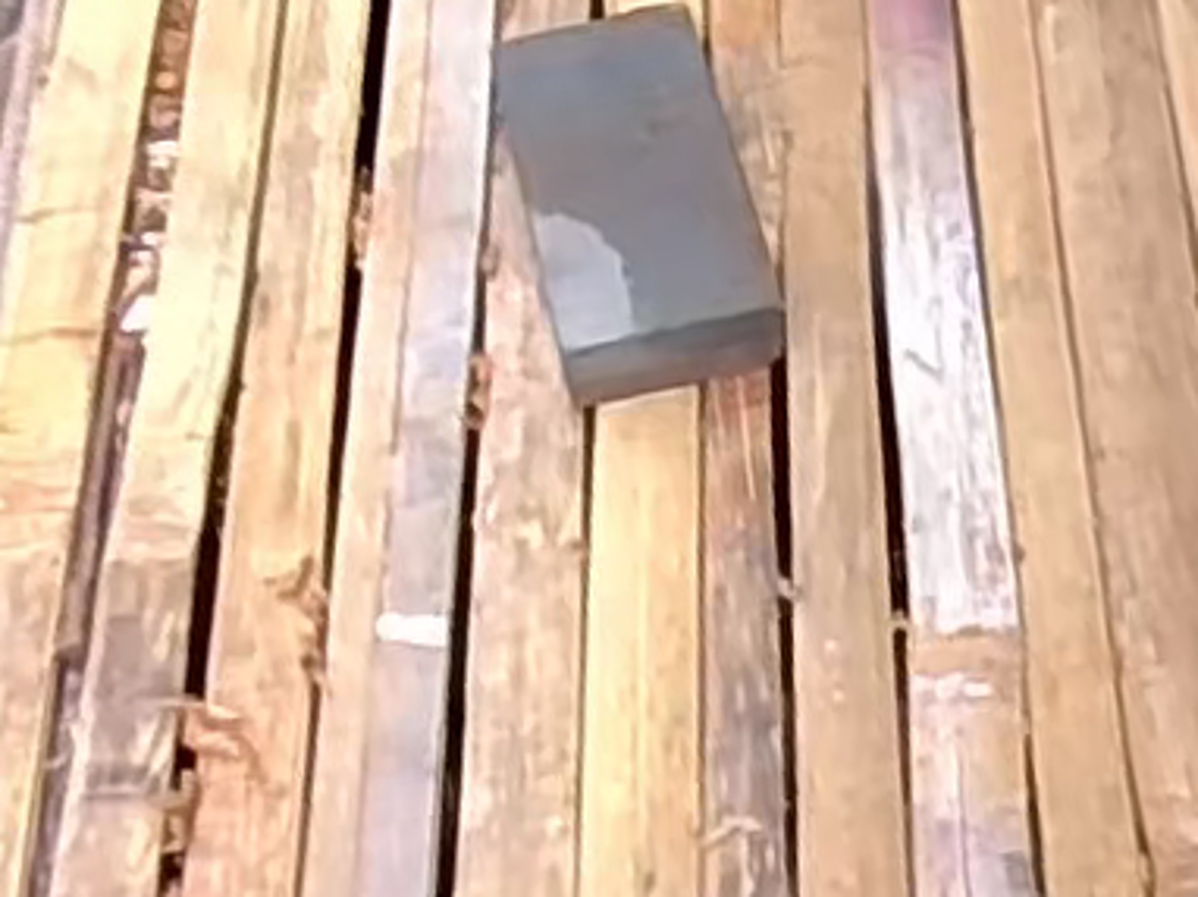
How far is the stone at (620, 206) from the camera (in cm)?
43.5
